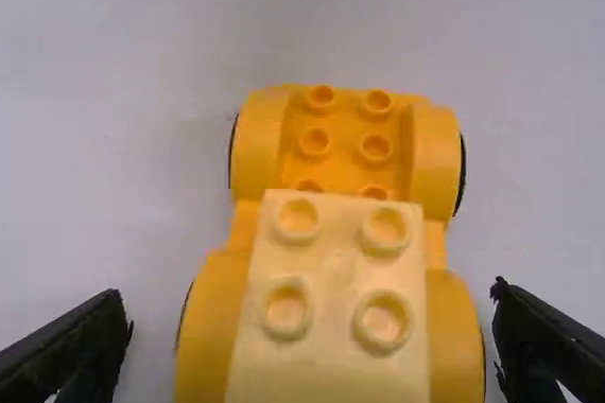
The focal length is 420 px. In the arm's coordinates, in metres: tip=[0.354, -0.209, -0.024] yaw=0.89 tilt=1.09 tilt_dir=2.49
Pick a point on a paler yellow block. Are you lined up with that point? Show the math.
Paler yellow block: at (326, 325)
Spot straight below the gripper: (310, 309)
Gap right in the image ≈ 0.003 m
Gap up in the image ≈ -0.010 m
Image right, in the arm's axes = (cos(yaw), sin(yaw)) = (cos(0.89), sin(0.89)) = (0.629, 0.777)
Image up, in the arm's axes = (-sin(yaw), cos(yaw)) = (-0.777, 0.629)
Move = gap right × image right + gap up × image up = 0.003 × (0.629, 0.777) + (-0.010) × (-0.777, 0.629) = (0.010, -0.004) m
Target = tip + move = (0.354, -0.209) + (0.010, -0.004) = (0.364, -0.213) m
Distance to move = √(0.010² + (-0.004)²) = 0.011 m
Lined up (within 0.02 m)? 0.011 < 0.02, so yes
